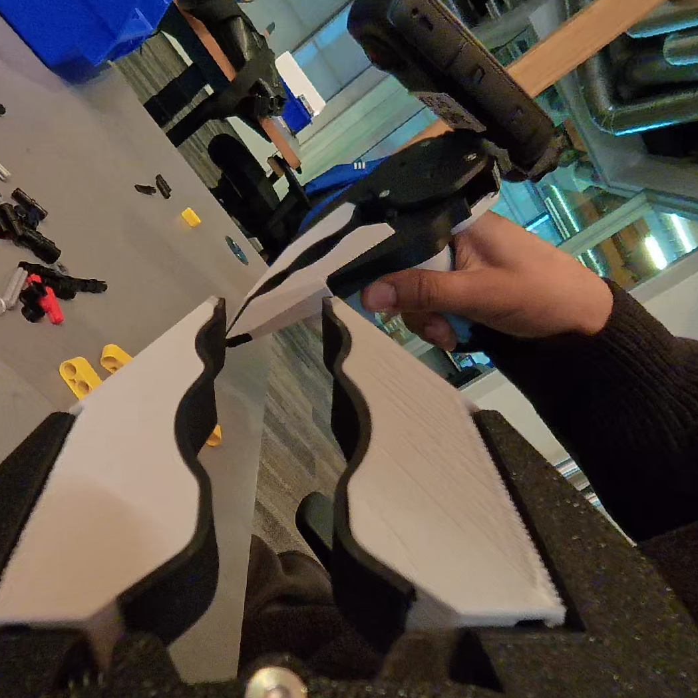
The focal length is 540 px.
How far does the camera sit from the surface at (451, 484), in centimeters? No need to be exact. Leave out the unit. 8
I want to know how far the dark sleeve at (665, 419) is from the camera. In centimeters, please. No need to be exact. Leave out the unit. 31
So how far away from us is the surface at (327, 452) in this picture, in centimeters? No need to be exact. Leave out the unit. 278
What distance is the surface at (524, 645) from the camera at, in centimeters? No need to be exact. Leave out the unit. 6
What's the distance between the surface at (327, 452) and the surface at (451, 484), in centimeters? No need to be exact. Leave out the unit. 275
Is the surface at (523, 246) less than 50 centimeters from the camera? Yes
